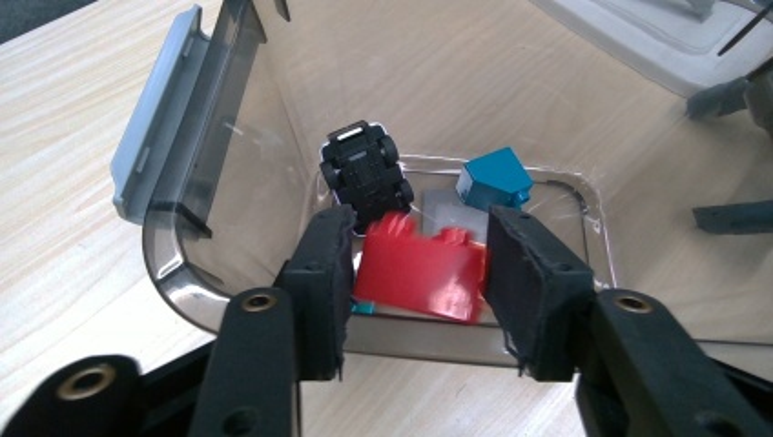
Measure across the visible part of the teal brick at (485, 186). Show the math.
Physical size ~ 4.1 cm
Endpoints: (461, 196), (525, 172)
Apparent size = sqrt((525 - 461)**2 + (196 - 172)**2) = 68 px
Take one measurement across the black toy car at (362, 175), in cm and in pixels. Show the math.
Physical size ~ 4.1 cm
Endpoints: (331, 190), (397, 159)
Apparent size = sqrt((397 - 331)**2 + (190 - 159)**2) = 73 px
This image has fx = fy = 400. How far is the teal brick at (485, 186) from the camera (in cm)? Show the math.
Depth = focal length * physical size / apparent size = 400 * 4.1 / 68 = 24.1 cm
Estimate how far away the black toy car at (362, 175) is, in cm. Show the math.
Depth = focal length * physical size / apparent size = 400 * 4.1 / 73 = 22.5 cm
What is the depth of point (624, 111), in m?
0.30
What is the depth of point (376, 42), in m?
0.32
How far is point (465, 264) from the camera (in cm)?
9.9
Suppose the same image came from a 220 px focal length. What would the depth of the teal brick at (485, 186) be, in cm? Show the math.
Depth = focal length * physical size / apparent size = 220 * 4.1 / 68 = 13.3 cm
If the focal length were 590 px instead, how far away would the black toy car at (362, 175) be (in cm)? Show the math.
Depth = focal length * physical size / apparent size = 590 * 4.1 / 73 = 33.1 cm
